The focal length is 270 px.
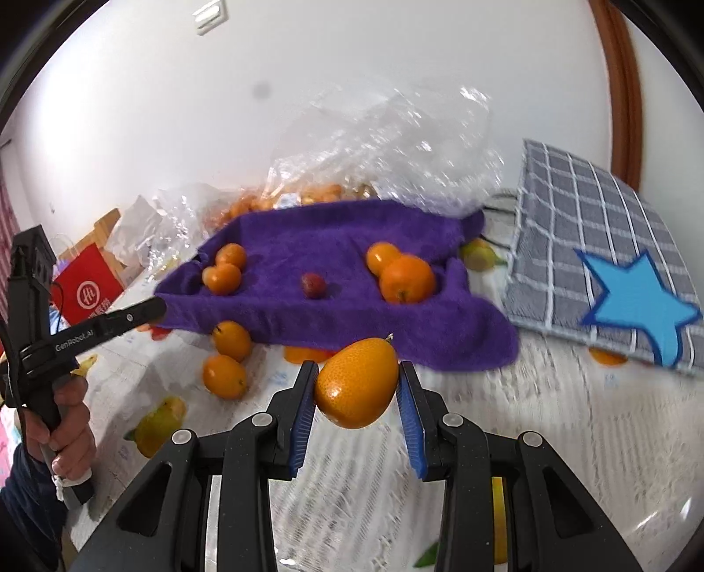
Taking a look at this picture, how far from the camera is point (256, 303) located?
0.206 meters

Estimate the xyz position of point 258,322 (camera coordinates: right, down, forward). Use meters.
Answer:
(-0.080, 0.019, 0.211)

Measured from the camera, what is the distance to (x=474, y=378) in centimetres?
16.1

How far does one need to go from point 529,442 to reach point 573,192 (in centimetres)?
32.8

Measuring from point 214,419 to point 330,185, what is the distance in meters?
0.388

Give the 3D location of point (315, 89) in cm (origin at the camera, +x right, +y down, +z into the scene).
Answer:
(-7.9, -39.7, 39.6)

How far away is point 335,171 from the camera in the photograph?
427 millimetres

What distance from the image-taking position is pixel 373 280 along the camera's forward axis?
0.803 ft

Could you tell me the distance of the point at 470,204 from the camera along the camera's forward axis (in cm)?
25.8

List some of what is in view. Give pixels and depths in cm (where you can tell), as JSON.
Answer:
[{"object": "red paper bag", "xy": [88, 286]}, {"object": "blue star", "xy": [614, 269]}, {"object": "oval orange", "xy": [357, 390], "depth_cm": 9.8}]

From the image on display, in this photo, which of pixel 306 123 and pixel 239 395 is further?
pixel 306 123

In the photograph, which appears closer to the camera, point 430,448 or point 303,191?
point 430,448

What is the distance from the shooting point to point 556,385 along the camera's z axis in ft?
0.448

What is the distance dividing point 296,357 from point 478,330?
135 millimetres

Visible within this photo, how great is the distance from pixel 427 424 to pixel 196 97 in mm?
743

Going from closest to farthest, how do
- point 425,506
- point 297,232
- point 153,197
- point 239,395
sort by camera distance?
point 425,506 < point 239,395 < point 297,232 < point 153,197

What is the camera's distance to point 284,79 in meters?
0.387

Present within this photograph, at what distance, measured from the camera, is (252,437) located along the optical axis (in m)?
0.068
